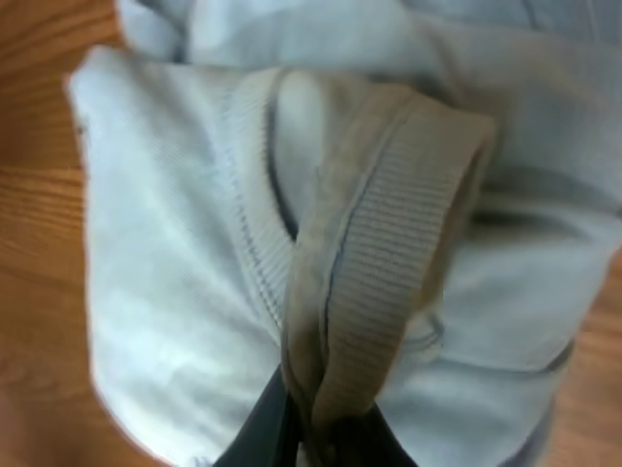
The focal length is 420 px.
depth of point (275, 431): 0.062 m
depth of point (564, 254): 0.136 m
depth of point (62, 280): 0.274 m
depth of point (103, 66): 0.191 m
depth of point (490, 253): 0.134 m
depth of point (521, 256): 0.135 m
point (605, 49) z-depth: 0.121 m
